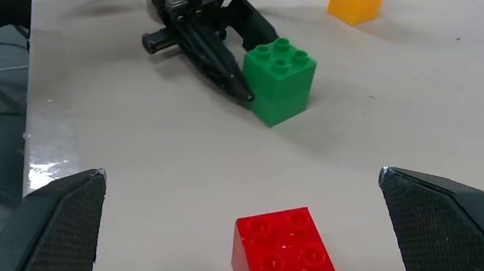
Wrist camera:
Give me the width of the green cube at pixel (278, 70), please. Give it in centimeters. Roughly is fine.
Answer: 4
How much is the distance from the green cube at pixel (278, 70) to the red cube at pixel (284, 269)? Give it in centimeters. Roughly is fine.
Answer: 12
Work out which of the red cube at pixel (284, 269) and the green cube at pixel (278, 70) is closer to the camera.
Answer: red cube
